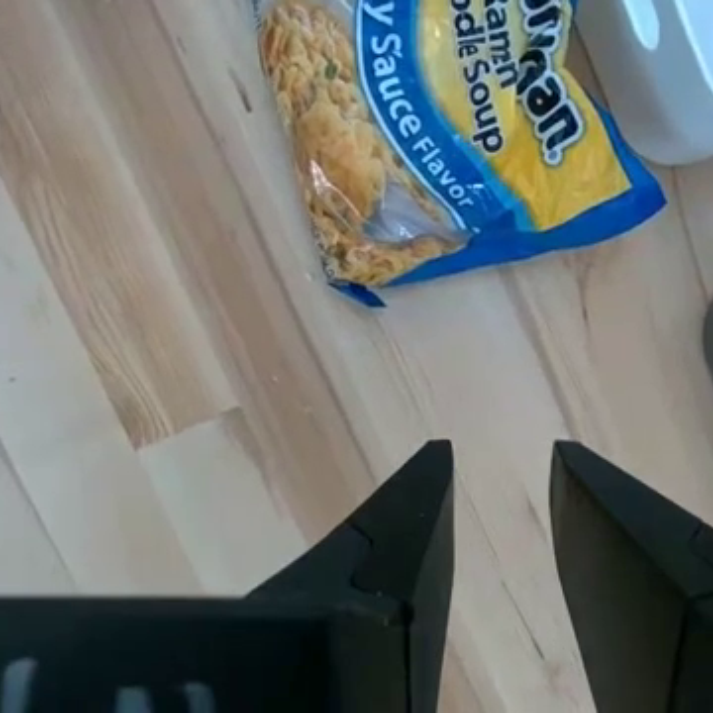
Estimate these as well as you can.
(1) What is the Euclidean distance from the gripper fingertips to the blue soy-sauce packet at (456, 119) in cm? Number only.
Solution: 12.2
